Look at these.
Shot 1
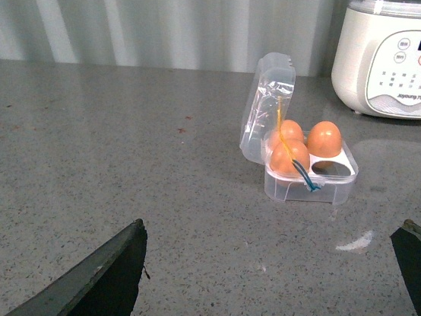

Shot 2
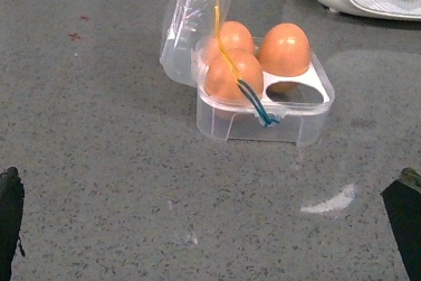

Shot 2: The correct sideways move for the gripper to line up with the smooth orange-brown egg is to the right.
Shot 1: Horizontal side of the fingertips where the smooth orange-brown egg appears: right
